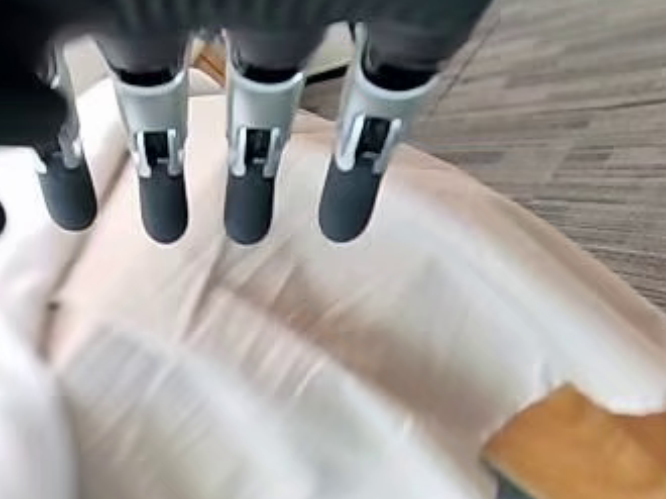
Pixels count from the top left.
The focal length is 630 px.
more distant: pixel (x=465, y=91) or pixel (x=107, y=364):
pixel (x=465, y=91)
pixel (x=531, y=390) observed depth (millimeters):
529
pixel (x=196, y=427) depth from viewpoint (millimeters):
417
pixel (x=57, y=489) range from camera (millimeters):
361
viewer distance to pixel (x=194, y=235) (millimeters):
424
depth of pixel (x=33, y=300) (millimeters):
413
